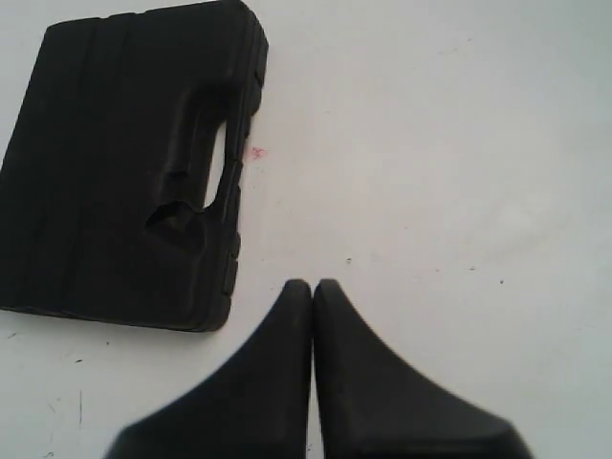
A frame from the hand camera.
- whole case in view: Yes.
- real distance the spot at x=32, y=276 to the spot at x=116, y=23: 23.1 cm.
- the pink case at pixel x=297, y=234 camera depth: Pink case not found.
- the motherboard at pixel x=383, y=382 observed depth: Motherboard not visible.
